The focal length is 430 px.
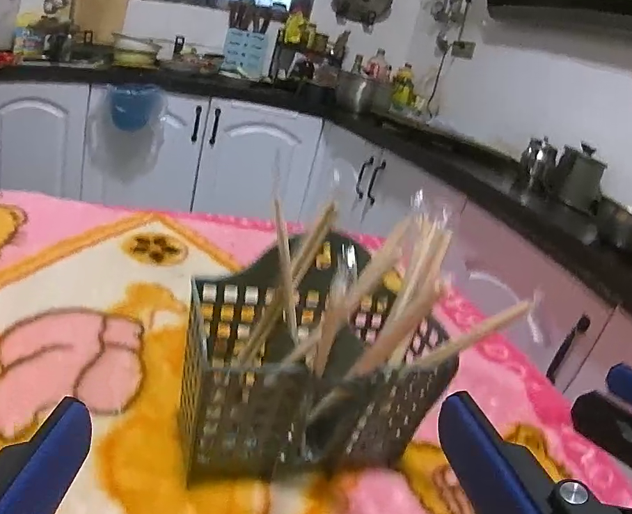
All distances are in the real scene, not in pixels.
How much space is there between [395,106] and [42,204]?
4.919 feet

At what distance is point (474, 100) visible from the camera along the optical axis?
1.547 metres

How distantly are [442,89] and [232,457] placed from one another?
182.3 centimetres

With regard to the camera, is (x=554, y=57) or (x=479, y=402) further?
(x=554, y=57)

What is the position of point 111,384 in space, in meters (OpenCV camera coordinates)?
(-0.164, 0.102, 0.307)

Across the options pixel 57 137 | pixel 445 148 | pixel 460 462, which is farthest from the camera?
pixel 57 137

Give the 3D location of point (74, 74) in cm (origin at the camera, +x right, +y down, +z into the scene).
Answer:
(-75.7, -61.1, 114.0)

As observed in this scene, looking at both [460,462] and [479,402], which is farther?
[479,402]

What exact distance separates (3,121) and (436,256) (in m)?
1.451

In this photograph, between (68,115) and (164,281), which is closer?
(164,281)

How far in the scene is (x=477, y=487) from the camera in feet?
0.283

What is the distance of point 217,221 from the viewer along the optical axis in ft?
2.221

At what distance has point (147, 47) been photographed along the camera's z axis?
5.006 ft

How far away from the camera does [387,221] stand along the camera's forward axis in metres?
1.077

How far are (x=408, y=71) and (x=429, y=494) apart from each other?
6.092ft

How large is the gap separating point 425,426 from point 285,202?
4.195 ft

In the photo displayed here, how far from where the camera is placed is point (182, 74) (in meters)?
1.351

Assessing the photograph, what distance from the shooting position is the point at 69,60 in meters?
1.363

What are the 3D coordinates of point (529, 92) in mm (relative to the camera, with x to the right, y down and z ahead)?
(754, -572, 1286)

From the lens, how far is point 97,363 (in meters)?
0.322

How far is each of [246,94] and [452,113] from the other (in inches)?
33.78

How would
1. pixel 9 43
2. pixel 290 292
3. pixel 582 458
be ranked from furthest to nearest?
pixel 9 43, pixel 582 458, pixel 290 292

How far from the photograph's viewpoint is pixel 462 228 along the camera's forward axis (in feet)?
2.672
